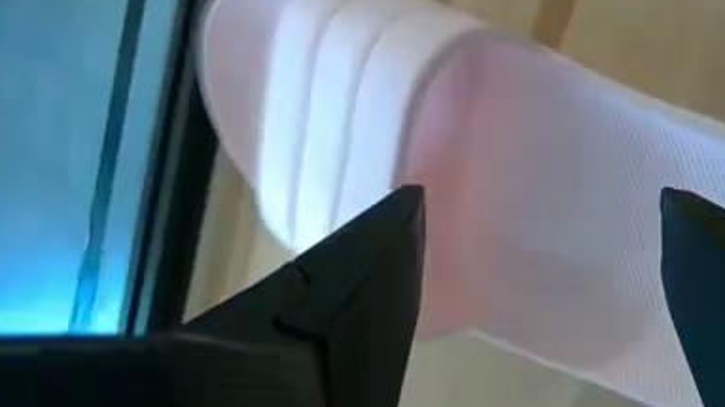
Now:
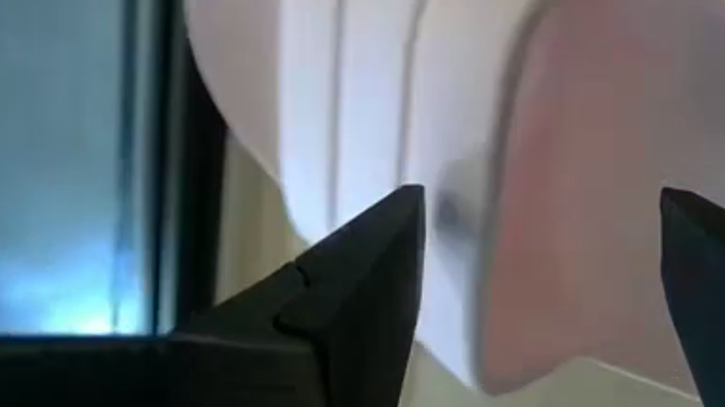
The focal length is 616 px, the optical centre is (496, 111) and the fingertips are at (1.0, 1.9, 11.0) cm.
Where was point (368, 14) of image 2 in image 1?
[329, 66]
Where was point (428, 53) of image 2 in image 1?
[361, 99]
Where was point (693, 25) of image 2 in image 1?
[543, 84]
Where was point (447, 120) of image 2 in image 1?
[369, 150]
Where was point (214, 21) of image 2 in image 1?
[218, 65]
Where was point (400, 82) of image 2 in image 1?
[345, 120]
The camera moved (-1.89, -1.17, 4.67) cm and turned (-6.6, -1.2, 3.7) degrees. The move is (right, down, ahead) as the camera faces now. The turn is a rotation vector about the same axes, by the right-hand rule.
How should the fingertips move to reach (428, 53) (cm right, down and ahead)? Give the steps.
Match in image 1: (361, 99)
Lens distortion: small
Without the rotation = (361, 99) rotated by (6.6, 1.2, -3.7) degrees = (371, 36)
Shift in x = 371 - 428 = -57 px
Pixels from centre = 371 - 496 = -125 px
Depth = (focal length * move right - pixels from centre * move ahead) / shift = (616 * (-1.89) - (-125) * 4.67) / (-57) = (-1164.24 - (-583.75)) / (-57) = -580.49 / (-57) = 10.2 cm
Right of the camera = (x - centre x) * depth / focal length = (428 - 496) * 10.2 / 616 = -1.1 cm
Down from the camera = (y - centre y) * depth / focal length = (53 - 111) * 10.2 / 616 = -1.0 cm
From the fingertips = (right, down, depth) - fingertips = (-1.1, -1.0, 10.2) - (1.0, 1.9, 11.0) = (-2.1, -2.9, -0.8) cm
Is that point where the fingertips would close? no
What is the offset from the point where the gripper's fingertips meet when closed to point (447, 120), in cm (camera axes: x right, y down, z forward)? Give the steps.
Match in image 1: (369, 150)
Lens distortion: small
Without the rotation = (369, 150) rotated by (6.6, 1.2, -3.7) degrees = (383, 87)
Shift in x = 383 - 447 = -64 px
Pixels from centre = 383 - 496 = -113 px
Depth = (focal length * move right - pixels from centre * move ahead) / shift = (616 * (-1.89) - (-113) * 4.67) / (-64) = (-1164.24 - (-527.71)) / (-64) = -636.53 / (-64) = 9.9 cm
Right of the camera = (x - centre x) * depth / focal length = (447 - 496) * 9.9 / 616 = -0.8 cm
Down from the camera = (y - centre y) * depth / focal length = (120 - 111) * 9.9 / 616 = 0.1 cm
From the fingertips = (right, down, depth) - fingertips = (-0.8, 0.1, 9.9) - (1.0, 1.9, 11.0) = (-1.8, -1.8, -1.1) cm
Is that point where the fingertips would close? no
